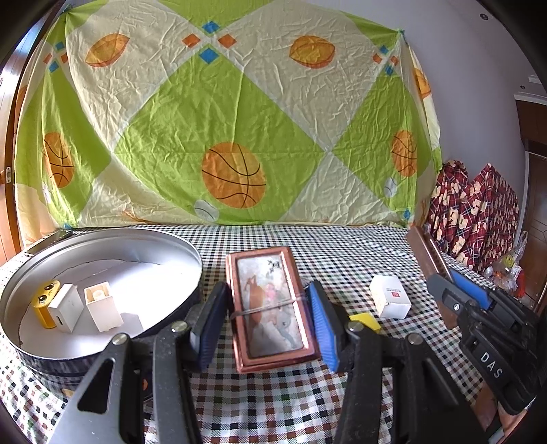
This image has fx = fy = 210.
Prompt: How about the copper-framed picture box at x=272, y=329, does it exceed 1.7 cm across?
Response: Yes.

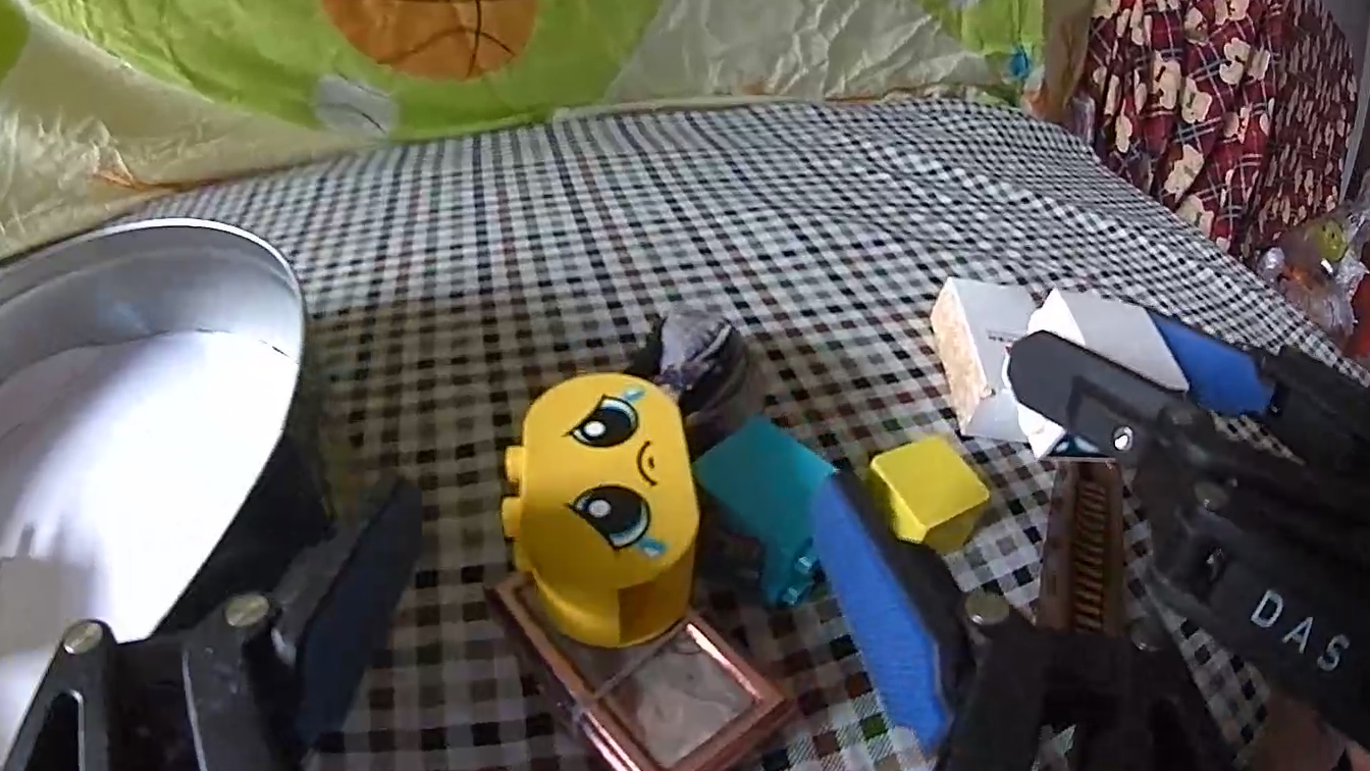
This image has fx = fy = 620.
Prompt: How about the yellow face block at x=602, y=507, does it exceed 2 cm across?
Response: Yes.

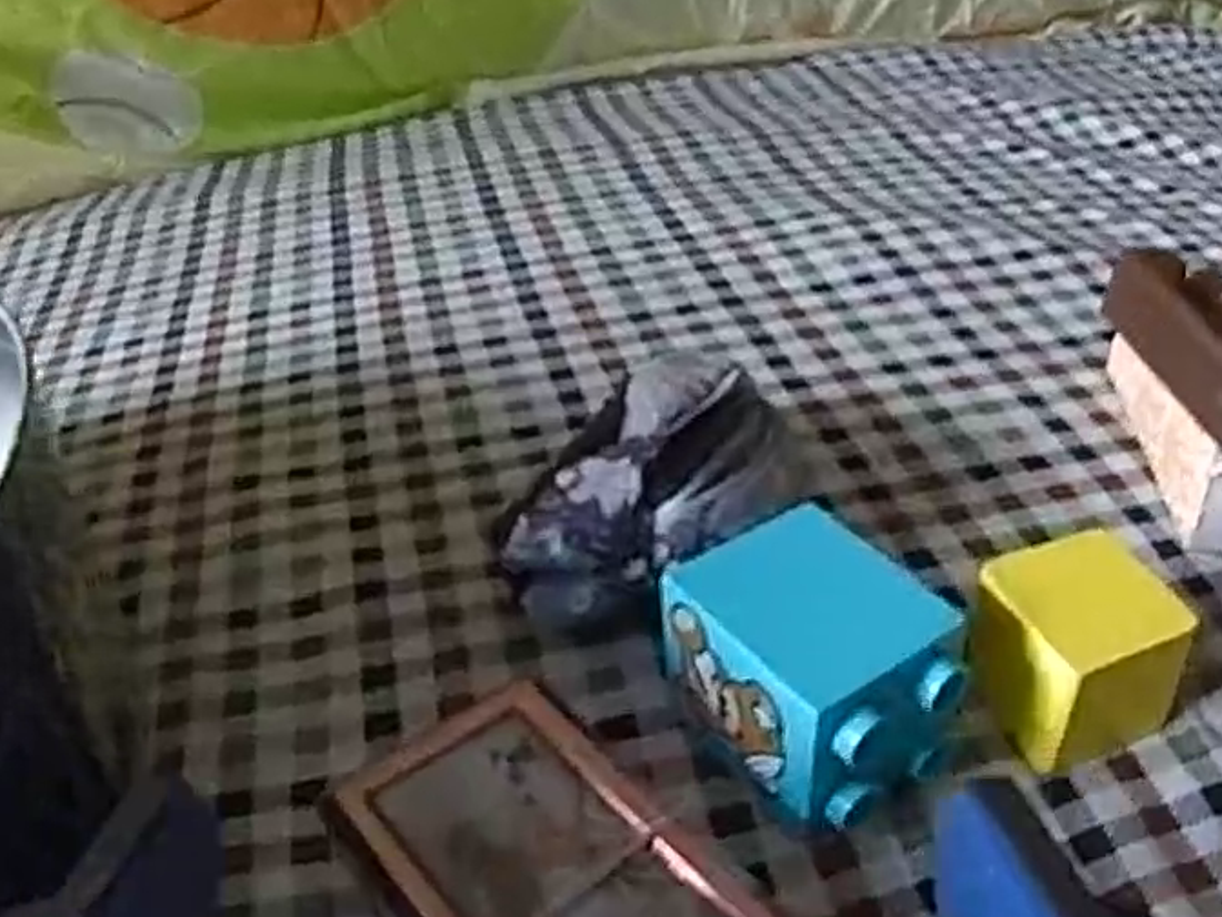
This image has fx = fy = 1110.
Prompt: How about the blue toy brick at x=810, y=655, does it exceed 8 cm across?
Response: No.

